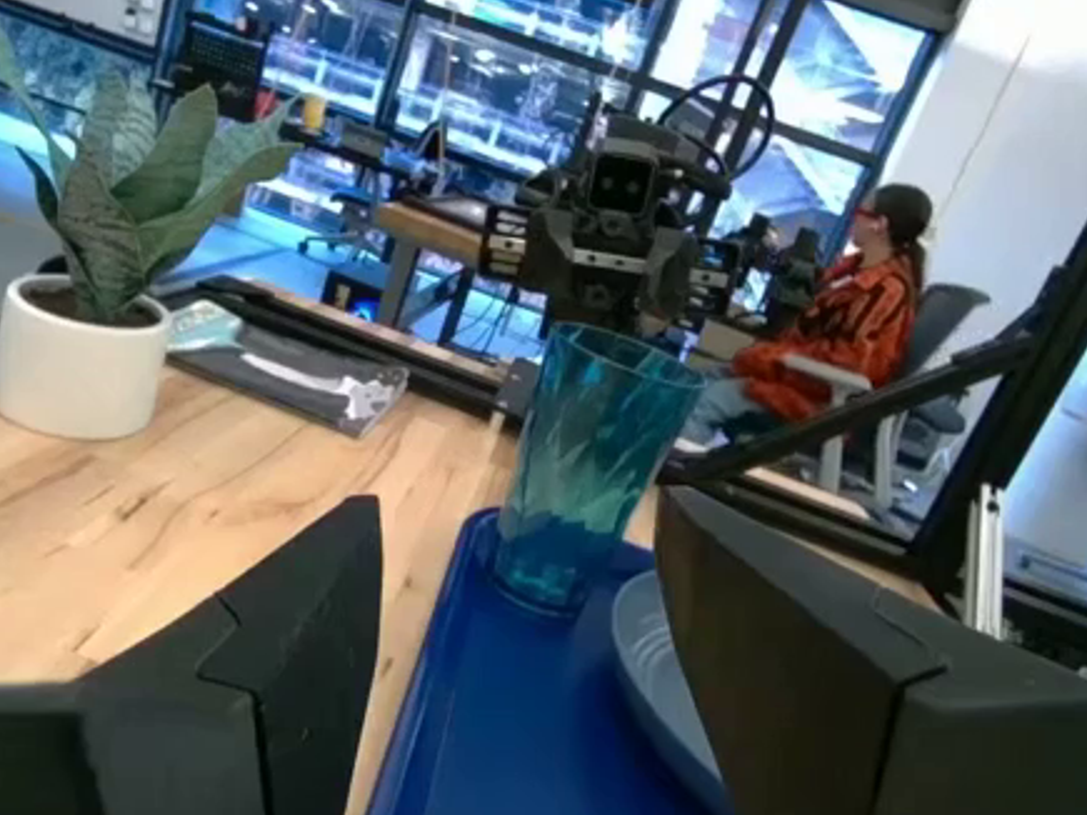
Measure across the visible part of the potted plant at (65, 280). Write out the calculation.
True size ~ 21.7 cm
Edge pixels: (19, 421), (130, 86)
Apparent size = sqrt((130 - 19)**2 + (421 - 86)**2) = 353 px
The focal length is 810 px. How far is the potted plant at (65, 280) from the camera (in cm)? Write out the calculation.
Depth = focal length * true size / apparent size = 810 * 21.7 / 353 = 49.8 cm
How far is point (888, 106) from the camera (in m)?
4.30
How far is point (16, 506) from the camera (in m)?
0.41
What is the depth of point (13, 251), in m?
3.62
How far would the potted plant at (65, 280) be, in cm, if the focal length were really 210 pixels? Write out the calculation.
Depth = focal length * true size / apparent size = 210 * 21.7 / 353 = 12.9 cm
